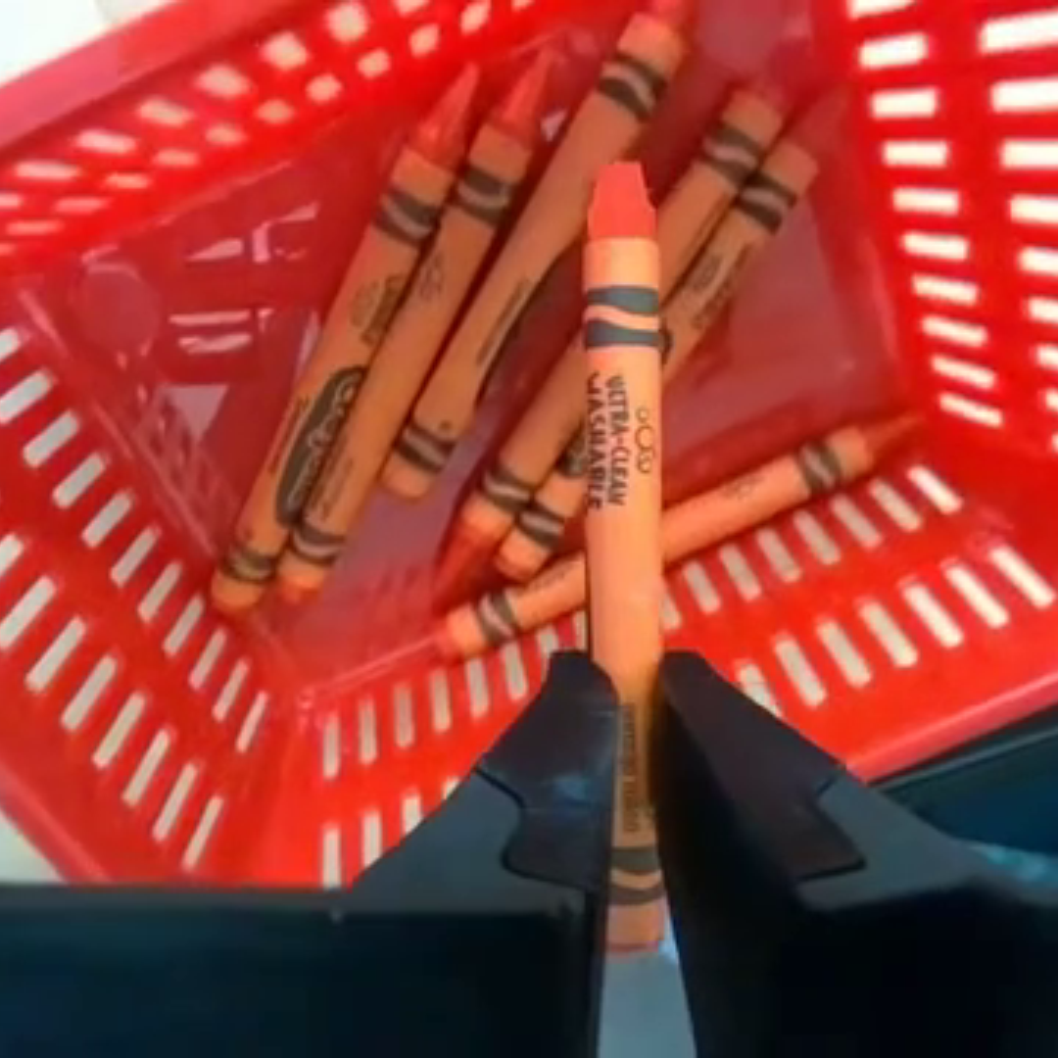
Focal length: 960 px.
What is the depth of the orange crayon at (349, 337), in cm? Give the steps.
True size ≈ 9.4 cm
Endpoints: (225, 610), (473, 67)
Size in the image = √((473 − 225)² + (610 − 67)²) = 597 px
Distance = focal length × true size ÷ size in the image = 960 × 9.4 ÷ 597 = 15.1 cm
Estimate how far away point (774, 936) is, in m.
0.063
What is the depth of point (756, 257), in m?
0.153
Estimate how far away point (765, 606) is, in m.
0.159
